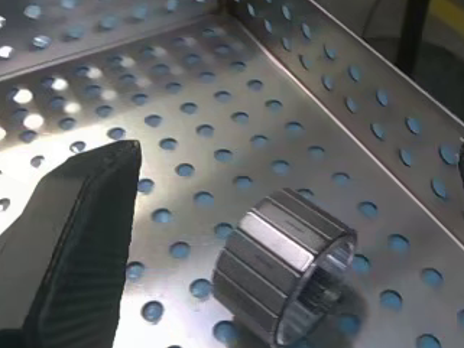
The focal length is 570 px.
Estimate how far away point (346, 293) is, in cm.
15.9
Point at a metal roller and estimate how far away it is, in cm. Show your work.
Position in the image: (281, 266)
Edge pixels: (242, 323), (325, 212)
Span in pixels = √((325 − 242)² + (323 − 212)²) = 139 px
True span ≈ 3.6 cm
Depth = focal length × true span / span in pixels = 570 × 3.6 / 139 = 14.8 cm
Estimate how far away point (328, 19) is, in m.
0.208
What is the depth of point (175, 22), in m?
0.257
